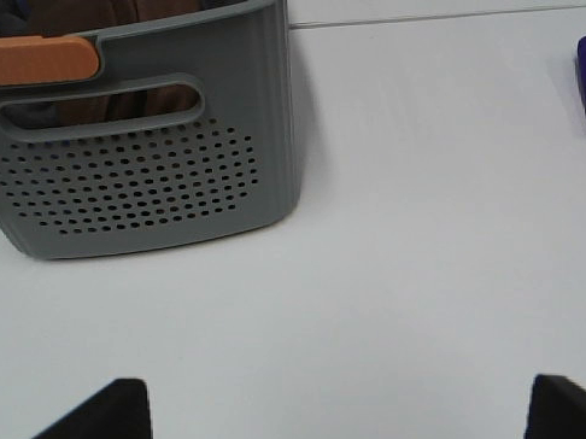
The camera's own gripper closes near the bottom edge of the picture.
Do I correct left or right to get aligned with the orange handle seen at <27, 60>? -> left
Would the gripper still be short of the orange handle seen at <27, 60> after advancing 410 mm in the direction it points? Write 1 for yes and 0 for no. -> 0
